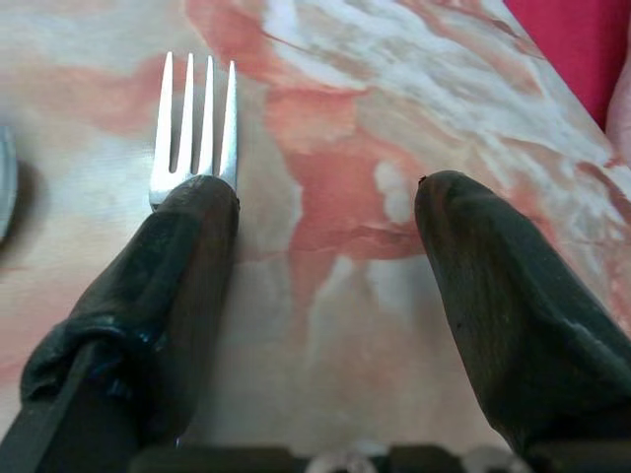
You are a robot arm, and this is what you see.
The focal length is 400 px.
5.5 centimetres — is the fork at (188, 122) closer than that to the camera? Yes or no? No.
In this picture, how far from the camera is point (534, 75) in centimetres? 20.3 centimetres.
Distance, point (348, 242) to the fork at (188, 122) in centimetres? 6.3 centimetres.
From the camera, how far is point (89, 237) in centimetres? 10.1 centimetres.
Estimate the camera's range to point (102, 149). (Unit: centimetres) 11.5 centimetres.
Please give distance of point (509, 282) from point (342, 147). (Unit: centimetres) 9.4 centimetres.
Which one's nearer, point (342, 147) or point (348, 242)? Point (348, 242).
